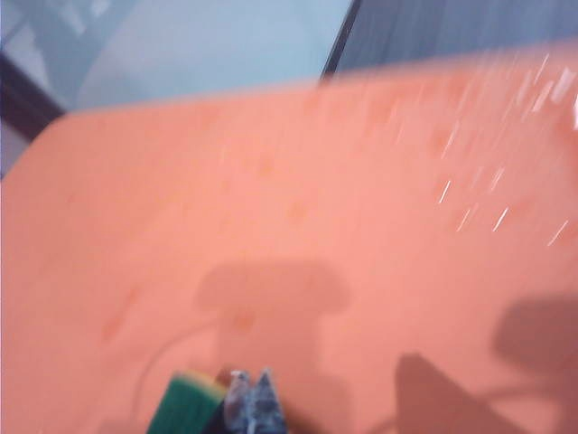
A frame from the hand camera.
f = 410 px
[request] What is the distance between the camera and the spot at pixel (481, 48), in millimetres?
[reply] 1286 millimetres
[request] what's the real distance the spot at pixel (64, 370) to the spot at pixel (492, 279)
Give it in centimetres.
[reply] 26.3 centimetres
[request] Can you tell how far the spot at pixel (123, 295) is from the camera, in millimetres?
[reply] 285 millimetres
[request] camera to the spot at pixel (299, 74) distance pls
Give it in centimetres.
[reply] 125.9 centimetres
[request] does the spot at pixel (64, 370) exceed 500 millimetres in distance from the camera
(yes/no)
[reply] No
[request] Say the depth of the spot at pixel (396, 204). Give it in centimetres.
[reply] 23.6 centimetres
